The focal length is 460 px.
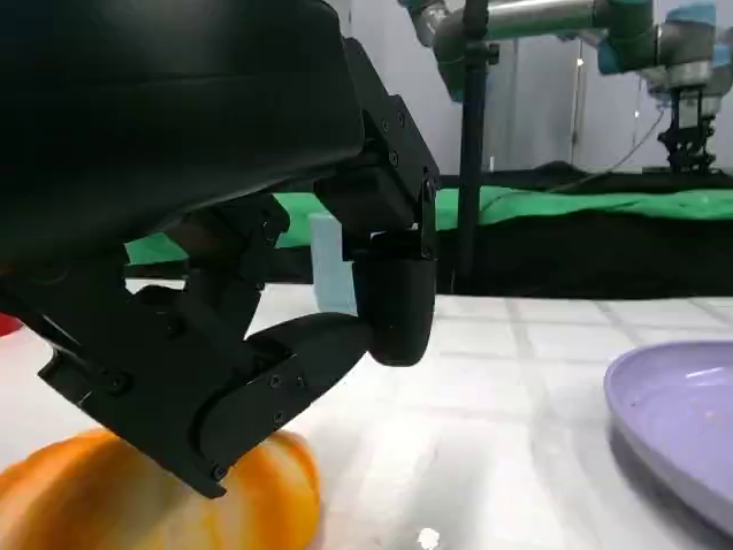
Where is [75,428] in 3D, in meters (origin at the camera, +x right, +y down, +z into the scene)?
(-0.154, 0.082, 0.239)

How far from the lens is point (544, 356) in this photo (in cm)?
32.5

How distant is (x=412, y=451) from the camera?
0.21 m

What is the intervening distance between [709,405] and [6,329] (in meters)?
0.54

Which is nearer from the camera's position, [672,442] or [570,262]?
[672,442]

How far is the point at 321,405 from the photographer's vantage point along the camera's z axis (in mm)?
262

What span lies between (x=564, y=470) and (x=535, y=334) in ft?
0.63

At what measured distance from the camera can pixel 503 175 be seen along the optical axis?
824 mm

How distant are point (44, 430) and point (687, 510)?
0.984 ft

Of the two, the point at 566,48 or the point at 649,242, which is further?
the point at 566,48

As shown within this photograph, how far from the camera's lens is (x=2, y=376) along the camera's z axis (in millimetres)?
312

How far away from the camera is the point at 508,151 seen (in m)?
1.53

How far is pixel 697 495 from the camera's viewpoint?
146mm

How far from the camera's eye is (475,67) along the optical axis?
1.536ft

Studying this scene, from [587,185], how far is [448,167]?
98.2 cm

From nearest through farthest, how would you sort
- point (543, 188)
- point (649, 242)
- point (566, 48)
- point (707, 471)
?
point (707, 471)
point (649, 242)
point (543, 188)
point (566, 48)

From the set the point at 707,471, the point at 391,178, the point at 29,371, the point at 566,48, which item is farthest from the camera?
the point at 566,48

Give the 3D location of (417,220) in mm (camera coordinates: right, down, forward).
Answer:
(15, -17, 137)

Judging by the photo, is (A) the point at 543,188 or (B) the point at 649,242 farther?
(A) the point at 543,188

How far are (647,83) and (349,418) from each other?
1.40 m

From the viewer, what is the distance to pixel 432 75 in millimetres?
1603

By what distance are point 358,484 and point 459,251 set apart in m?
0.36

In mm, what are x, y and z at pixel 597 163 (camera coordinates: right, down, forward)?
(798, -385, 1546)
